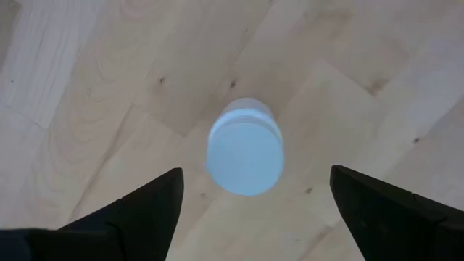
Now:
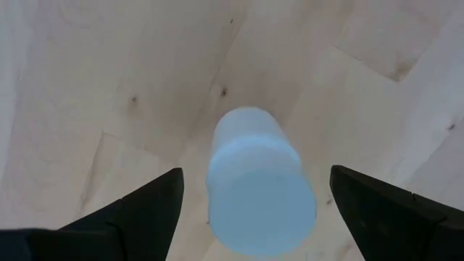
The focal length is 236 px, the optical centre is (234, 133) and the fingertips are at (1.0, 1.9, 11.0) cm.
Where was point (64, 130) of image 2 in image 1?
[103, 97]
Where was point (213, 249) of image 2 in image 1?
[206, 217]
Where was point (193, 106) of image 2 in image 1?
[206, 92]
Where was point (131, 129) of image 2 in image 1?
[154, 103]
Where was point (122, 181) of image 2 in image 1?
[139, 147]
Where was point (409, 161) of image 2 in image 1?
[379, 164]
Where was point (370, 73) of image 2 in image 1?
[351, 86]
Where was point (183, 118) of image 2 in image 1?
[197, 100]
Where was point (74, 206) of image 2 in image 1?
[95, 164]
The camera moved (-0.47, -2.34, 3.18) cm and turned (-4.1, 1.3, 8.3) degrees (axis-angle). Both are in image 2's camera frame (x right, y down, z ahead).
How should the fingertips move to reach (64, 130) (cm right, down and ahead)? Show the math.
Match in image 1: (103, 97)
Lens distortion: small
Without the rotation = (103, 97) rotated by (4.1, -1.3, -8.3) degrees = (89, 99)
Disparity in y = 99 - 130 = -31 px
Pixels from centre = 99 - 133 = -34 px
Depth = (focal length * move down - pixels from centre * move ahead) / disparity = (236 * (-2.34) - (-34) * 3.18) / (-31) = (-552.24 - (-108.12)) / (-31) = -444.12 / (-31) = 14.3 cm
Right of the camera = (x - centre x) * depth / focal length = (64 - 234) * 14.3 / 236 = -10.3 cm
Down from the camera = (y - centre y) * depth / focal length = (130 - 133) * 14.3 / 236 = -0.2 cm
Offset = (right, down, depth) - fingertips = (-10.3, -0.2, 14.3) - (1.0, 1.9, 11.0) = (-11.3, -2.1, 3.3) cm
Between the fingers? no
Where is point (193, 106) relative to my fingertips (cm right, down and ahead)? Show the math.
Match in image 1: (206, 92)
Lens distortion: small
Without the rotation = (206, 92) rotated by (4.1, -1.3, -8.3) degrees = (193, 79)
Disparity in y = 79 - 106 = -27 px
Pixels from centre = 79 - 133 = -54 px
Depth = (focal length * move down - pixels from centre * move ahead) / disparity = (236 * (-2.34) - (-54) * 3.18) / (-27) = (-552.24 - (-171.72)) / (-27) = -380.52 / (-27) = 14.1 cm
Right of the camera = (x - centre x) * depth / focal length = (193 - 234) * 14.1 / 236 = -2.4 cm
Down from the camera = (y - centre y) * depth / focal length = (106 - 133) * 14.1 / 236 = -1.6 cm
Offset = (right, down, depth) - fingertips = (-2.4, -1.6, 14.1) - (1.0, 1.9, 11.0) = (-3.4, -3.5, 3.1) cm
Between the fingers? no
